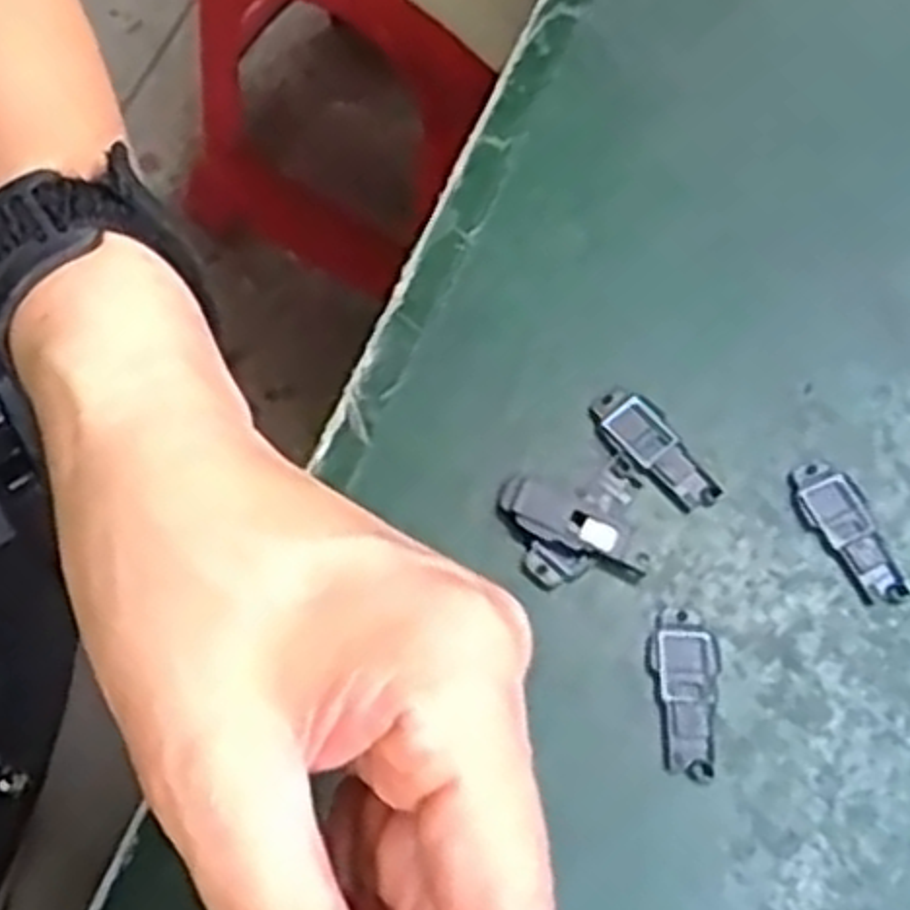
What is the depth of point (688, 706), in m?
0.300
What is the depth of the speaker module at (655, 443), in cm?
33.2
